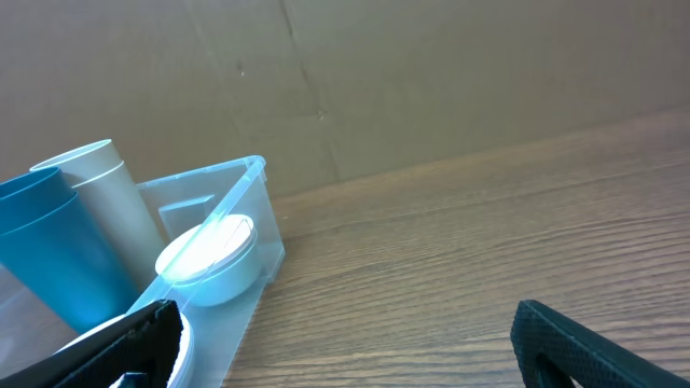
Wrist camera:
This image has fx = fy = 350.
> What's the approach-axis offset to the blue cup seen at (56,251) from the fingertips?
21.8 cm.
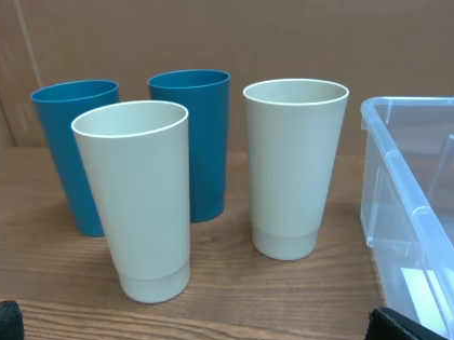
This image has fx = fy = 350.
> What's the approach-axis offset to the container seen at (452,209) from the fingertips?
28.8 cm.
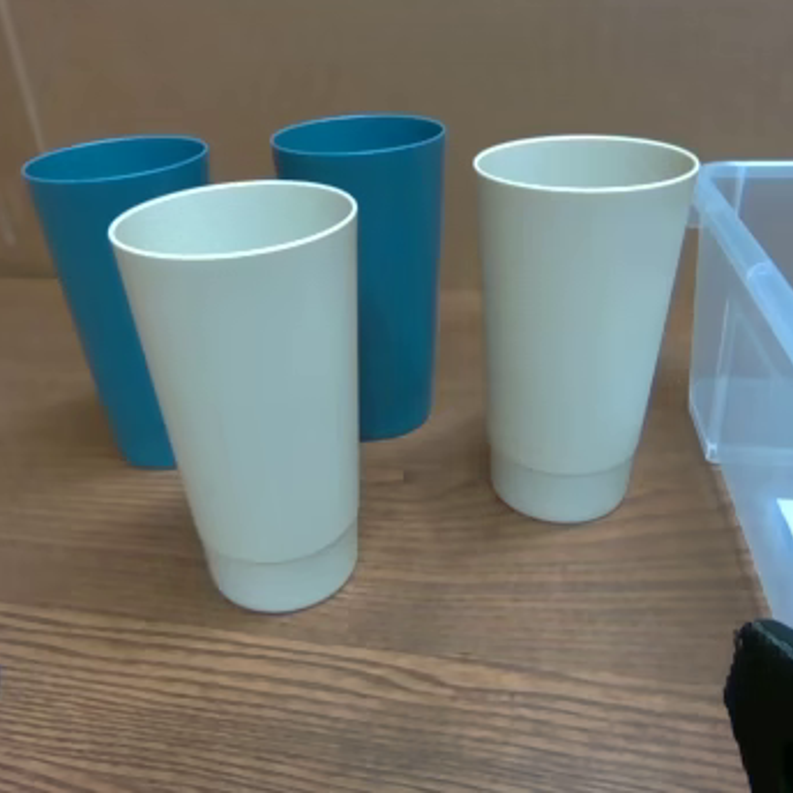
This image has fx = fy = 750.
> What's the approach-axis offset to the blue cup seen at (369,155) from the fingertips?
28.6 cm.
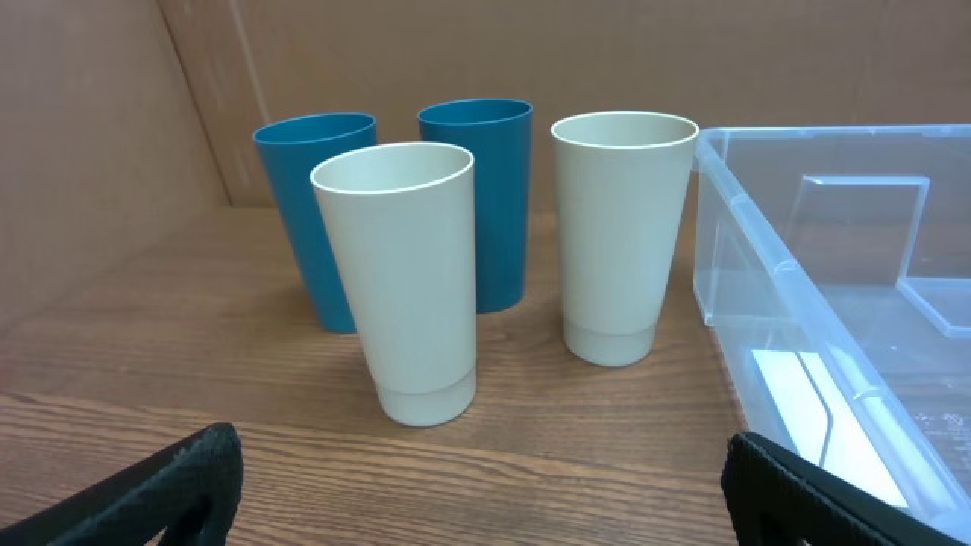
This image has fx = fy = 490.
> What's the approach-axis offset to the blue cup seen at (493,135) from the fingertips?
28.8 cm.
